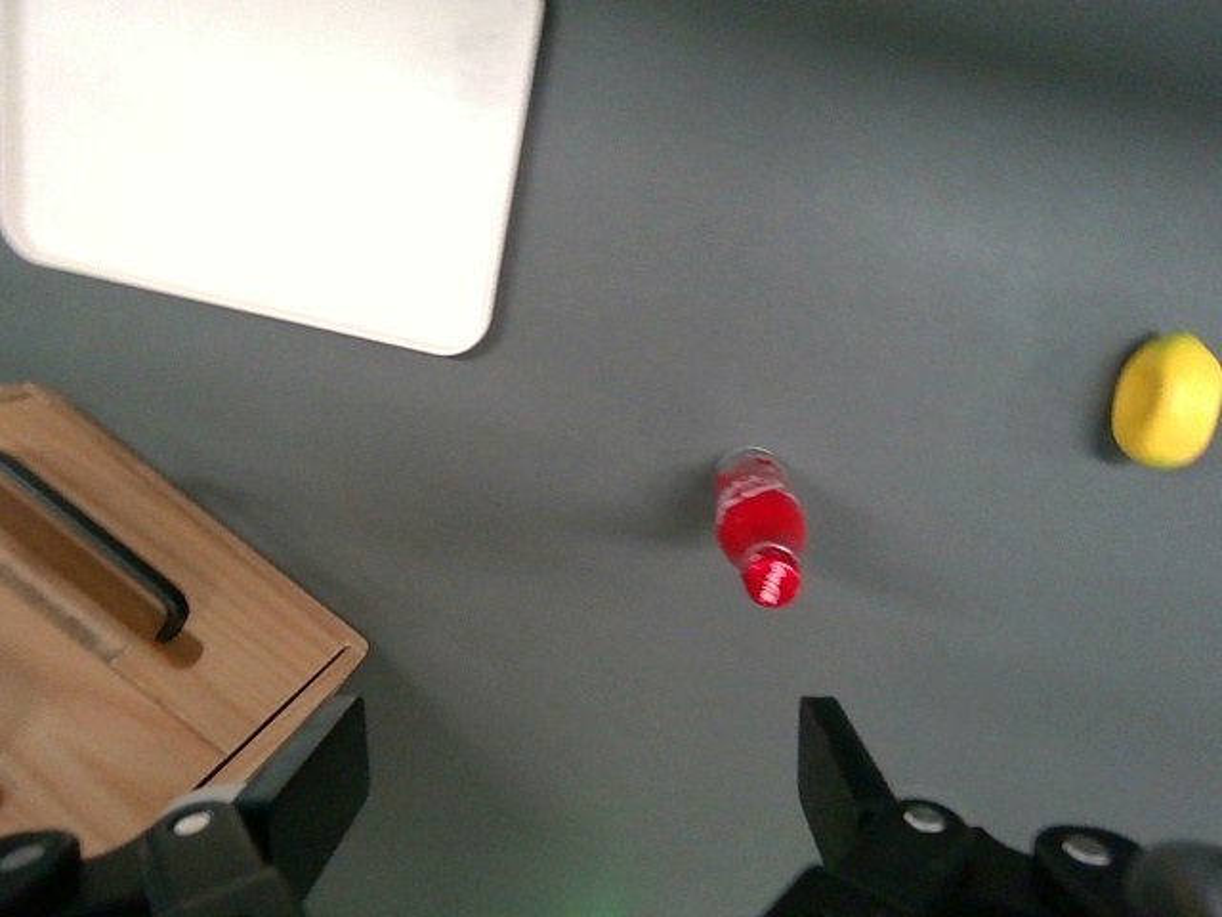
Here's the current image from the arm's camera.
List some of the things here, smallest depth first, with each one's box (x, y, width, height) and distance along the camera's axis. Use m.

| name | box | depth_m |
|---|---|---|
| red bottle | [714, 447, 92, 161] | 0.398 |
| yellow lemon | [1111, 332, 111, 138] | 0.452 |
| wooden box | [0, 386, 367, 470] | 0.458 |
| white tray | [0, 0, 542, 355] | 0.521 |

